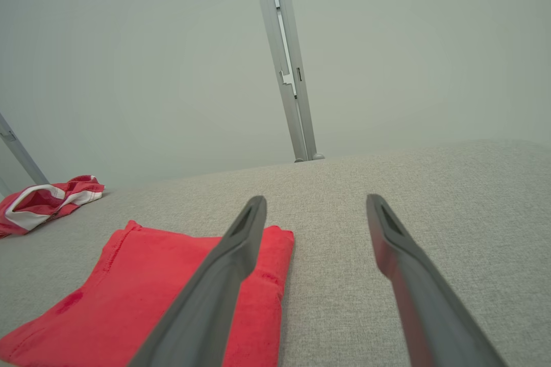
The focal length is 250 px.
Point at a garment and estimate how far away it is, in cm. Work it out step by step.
Pixel: (43, 203)
Edge pixels: (37, 185), (52, 218)
Apparent span = √((52 − 37)² + (218 − 185)²) = 36 px
True span ≈ 6.2 cm
Depth = focal length × true span / apparent span = 250 × 6.2 / 36 = 43.1 cm
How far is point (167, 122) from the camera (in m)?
0.72
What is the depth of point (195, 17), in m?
0.57
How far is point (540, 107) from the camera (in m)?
0.62
